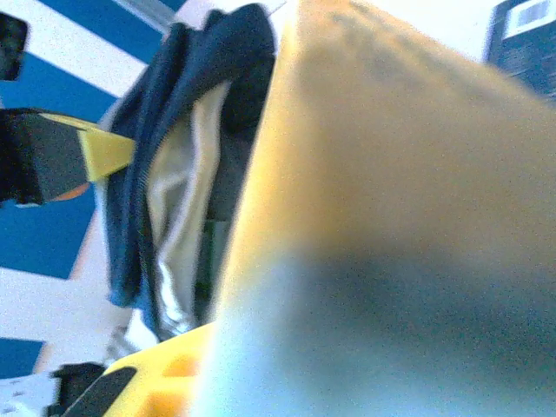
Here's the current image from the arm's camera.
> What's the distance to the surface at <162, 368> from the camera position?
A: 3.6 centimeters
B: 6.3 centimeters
B
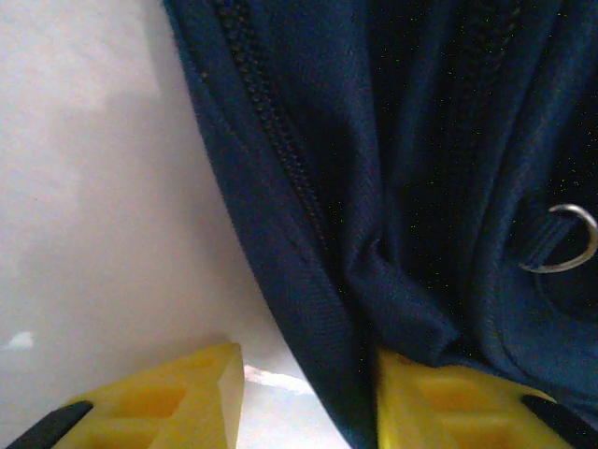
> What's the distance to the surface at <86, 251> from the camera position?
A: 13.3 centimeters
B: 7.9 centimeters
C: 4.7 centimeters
B
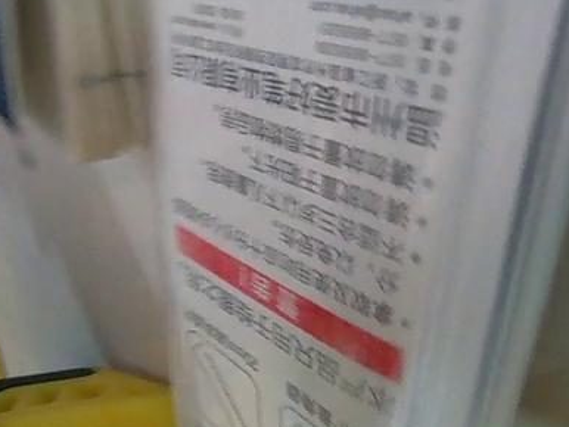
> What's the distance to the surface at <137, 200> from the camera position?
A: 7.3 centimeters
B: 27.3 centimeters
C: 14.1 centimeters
C
